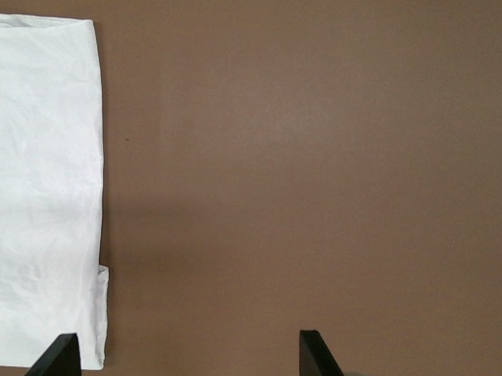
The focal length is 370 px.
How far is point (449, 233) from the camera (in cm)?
64.6
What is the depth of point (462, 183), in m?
0.634
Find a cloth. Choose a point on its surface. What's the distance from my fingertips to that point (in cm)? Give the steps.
Where the fingertips would meet: at (190, 338), depth ≈ 16.4 cm
Cloth: at (2, 162), depth ≈ 63.2 cm
Ahead = object depth - fingertip depth = 63.2 - 16.4 = 46.8 cm
Right of the fingertips ≈ -35.2 cm
Down from the fingertips ≈ -12.7 cm
Total distance = √(ahead² + right² + down²) = √(46.8² + (-35.2)² + (-12.7)²) = 59.9 cm
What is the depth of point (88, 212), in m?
0.637
